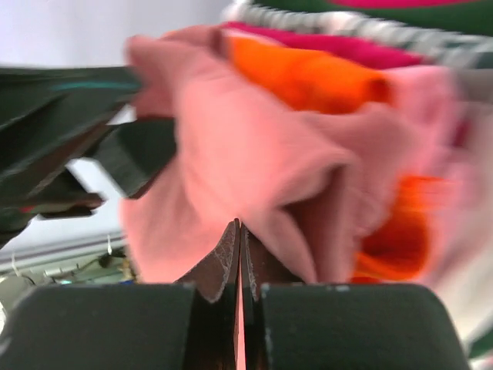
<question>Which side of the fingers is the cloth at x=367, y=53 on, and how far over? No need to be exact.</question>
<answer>right 2 inches</answer>
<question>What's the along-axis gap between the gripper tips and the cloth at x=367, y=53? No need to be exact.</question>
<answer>2 inches</answer>
